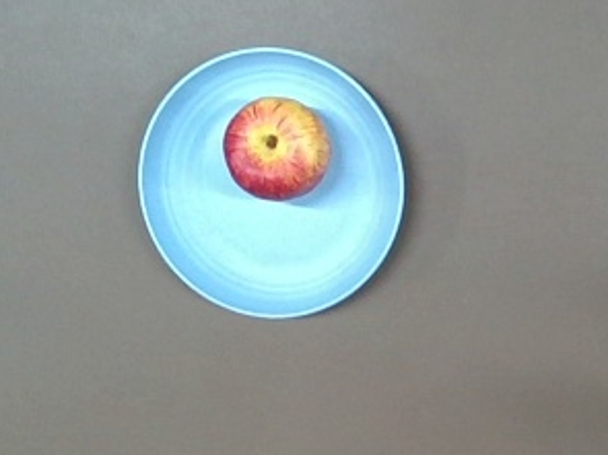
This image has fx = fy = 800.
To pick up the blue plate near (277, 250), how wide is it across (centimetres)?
The blue plate near (277, 250): about 19.8 cm.
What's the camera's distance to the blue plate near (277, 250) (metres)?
The depth is 0.609 m.
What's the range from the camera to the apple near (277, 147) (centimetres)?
It's roughly 54.2 cm from the lens.
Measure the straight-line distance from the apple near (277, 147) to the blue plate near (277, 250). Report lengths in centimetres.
Close to 9.5 cm.
